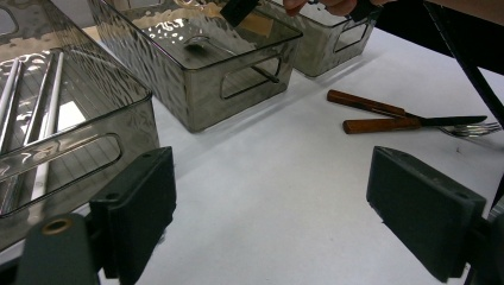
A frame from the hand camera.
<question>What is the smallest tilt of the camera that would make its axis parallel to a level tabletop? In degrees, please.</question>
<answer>46</answer>
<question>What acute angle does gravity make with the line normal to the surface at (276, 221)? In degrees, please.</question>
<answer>0</answer>
